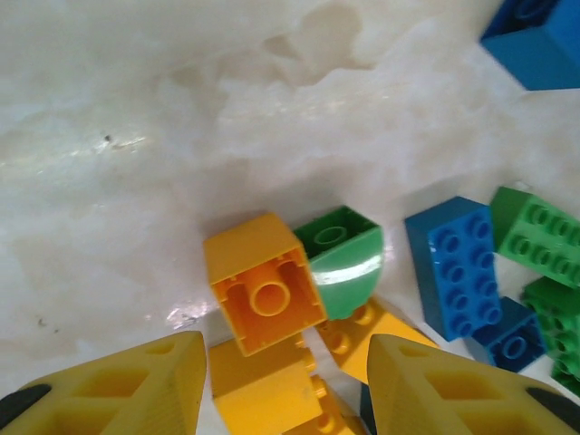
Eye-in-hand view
In a top-bottom mirrored copy of this photo, which side shows the blue lego at (449,235), left or right? Answer: right
Seen from the camera, would moving leftward make the gripper's sideways miss of the green brick at (536,235) worse? Answer: yes
If the right side of the image is trimmed away right up to the gripper, is the blue brick at (510,344) removed? Answer: yes
Is the blue lego at (449,235) closer to the right or left edge of the photo? Answer: right
If grasping right here misses the green brick at (536,235), should the retry be further to the left or right in the camera view? Answer: right
